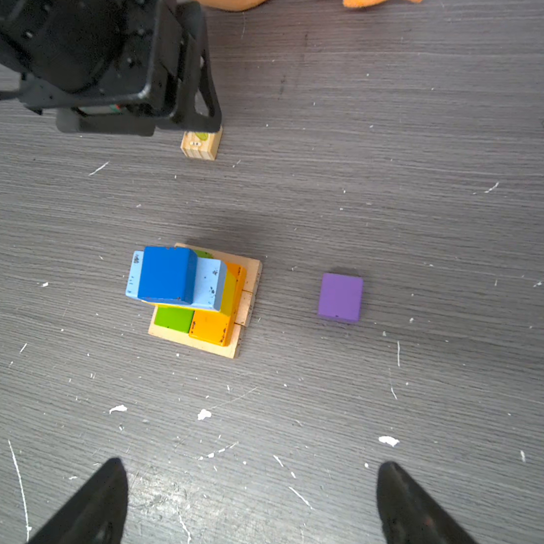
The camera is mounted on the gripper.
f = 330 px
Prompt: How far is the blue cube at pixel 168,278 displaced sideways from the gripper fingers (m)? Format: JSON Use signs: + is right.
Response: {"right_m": -0.047}

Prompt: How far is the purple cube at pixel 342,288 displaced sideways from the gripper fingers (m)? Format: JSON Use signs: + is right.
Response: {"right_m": 0.069}

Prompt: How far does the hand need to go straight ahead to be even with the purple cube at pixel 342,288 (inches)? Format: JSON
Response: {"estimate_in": 6.1}

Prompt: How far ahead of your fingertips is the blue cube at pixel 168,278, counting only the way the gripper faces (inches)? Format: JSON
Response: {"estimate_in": 4.5}

